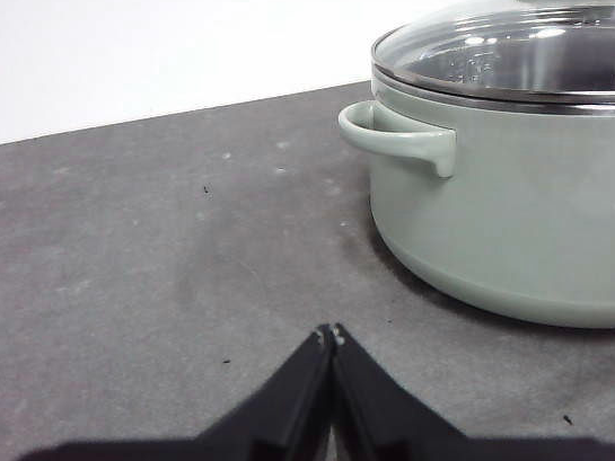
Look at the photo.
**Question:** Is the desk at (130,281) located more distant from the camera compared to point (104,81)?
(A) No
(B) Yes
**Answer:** (A)

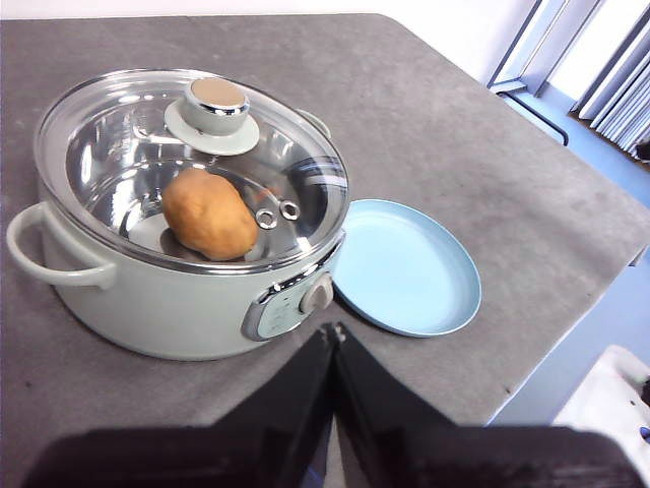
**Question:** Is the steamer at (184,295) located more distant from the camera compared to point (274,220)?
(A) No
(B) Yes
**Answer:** (A)

